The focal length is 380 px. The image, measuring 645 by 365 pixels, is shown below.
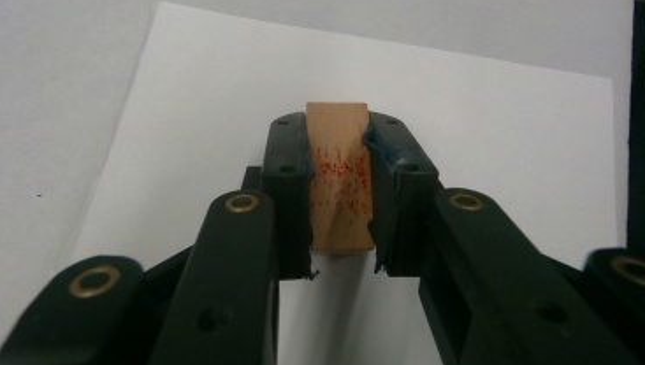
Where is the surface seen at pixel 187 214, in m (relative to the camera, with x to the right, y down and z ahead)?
(-0.039, 0.009, 0.108)

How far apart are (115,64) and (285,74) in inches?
2.14

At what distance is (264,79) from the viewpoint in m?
0.118

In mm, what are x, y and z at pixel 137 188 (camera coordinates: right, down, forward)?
(-54, 2, 109)

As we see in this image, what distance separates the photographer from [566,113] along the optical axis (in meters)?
0.119

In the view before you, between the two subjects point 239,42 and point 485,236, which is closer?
point 485,236

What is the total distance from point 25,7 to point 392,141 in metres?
0.129

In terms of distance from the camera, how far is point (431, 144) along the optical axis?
0.376 feet

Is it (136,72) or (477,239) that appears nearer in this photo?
(477,239)

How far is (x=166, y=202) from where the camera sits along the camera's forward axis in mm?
109

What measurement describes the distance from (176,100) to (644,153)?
0.152 meters

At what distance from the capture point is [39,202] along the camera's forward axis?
108 millimetres

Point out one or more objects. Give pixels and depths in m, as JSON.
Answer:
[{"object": "small wooden block", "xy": [341, 216], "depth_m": 0.095}]

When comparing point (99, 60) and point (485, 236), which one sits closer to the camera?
point (485, 236)

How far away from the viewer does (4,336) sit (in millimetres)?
100

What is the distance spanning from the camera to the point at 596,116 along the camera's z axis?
0.390 feet

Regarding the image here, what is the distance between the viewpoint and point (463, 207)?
77 millimetres

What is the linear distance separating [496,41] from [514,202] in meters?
0.053
